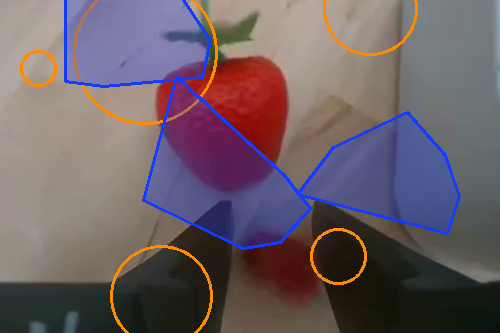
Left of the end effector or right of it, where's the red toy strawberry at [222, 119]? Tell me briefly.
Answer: To center on the red toy strawberry at [222, 119], the arm must translate left.
